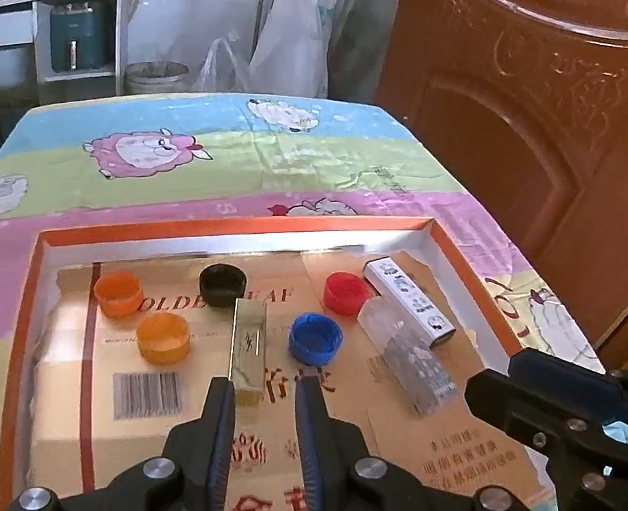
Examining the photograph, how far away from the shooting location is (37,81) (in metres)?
1.234

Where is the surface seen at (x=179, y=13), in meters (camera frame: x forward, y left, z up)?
(1.595, 0.585, 1.139)

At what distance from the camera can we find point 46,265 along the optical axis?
8.94 inches

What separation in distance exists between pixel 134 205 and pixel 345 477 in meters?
0.299

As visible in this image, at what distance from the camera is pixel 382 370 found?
23.7 cm

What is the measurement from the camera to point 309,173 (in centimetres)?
40.4

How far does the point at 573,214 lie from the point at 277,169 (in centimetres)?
48.5

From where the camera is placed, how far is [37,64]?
3.849 feet

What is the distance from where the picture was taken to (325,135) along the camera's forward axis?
49.3 cm

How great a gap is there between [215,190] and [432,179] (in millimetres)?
257

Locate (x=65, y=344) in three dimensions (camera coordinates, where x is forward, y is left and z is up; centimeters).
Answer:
(19.6, 13.9, -4.9)

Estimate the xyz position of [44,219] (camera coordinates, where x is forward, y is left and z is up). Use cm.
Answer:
(27.9, 21.6, 3.3)

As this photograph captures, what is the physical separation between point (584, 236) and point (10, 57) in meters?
2.048

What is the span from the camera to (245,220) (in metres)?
0.275

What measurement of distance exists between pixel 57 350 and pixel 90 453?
2.62 inches

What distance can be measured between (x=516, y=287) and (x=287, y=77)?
1.224m

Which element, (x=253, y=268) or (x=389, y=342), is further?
(x=253, y=268)

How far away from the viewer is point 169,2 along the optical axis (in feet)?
5.043

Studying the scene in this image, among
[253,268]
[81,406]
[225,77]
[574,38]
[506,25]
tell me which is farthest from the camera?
[225,77]

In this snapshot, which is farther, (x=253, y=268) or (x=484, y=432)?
(x=253, y=268)

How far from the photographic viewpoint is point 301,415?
4.09 inches

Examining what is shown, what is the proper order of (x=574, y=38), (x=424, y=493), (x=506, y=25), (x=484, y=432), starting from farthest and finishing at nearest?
(x=506, y=25) → (x=574, y=38) → (x=484, y=432) → (x=424, y=493)

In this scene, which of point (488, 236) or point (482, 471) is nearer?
point (482, 471)
